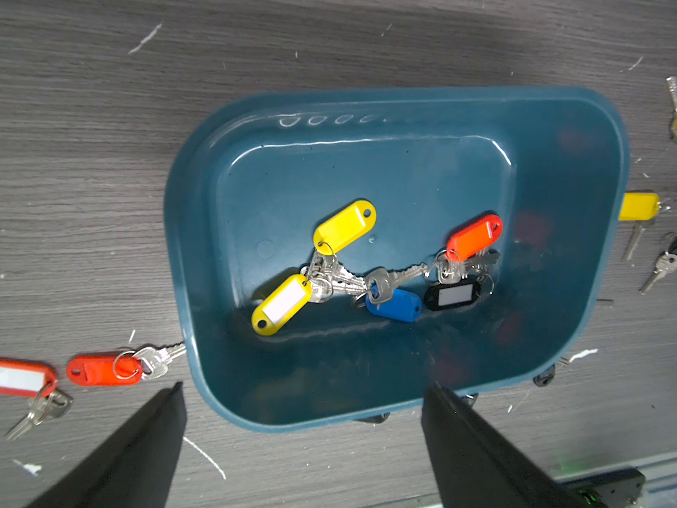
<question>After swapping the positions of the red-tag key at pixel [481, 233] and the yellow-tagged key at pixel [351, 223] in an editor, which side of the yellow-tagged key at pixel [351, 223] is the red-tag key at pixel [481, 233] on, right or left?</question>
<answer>Left</answer>
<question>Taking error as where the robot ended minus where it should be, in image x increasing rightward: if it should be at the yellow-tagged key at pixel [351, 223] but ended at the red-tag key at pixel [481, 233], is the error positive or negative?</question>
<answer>Positive</answer>
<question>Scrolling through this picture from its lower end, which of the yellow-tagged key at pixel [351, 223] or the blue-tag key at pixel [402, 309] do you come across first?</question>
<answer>The blue-tag key</answer>
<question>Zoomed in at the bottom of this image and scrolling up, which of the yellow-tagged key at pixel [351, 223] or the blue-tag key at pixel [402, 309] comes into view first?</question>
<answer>The blue-tag key</answer>
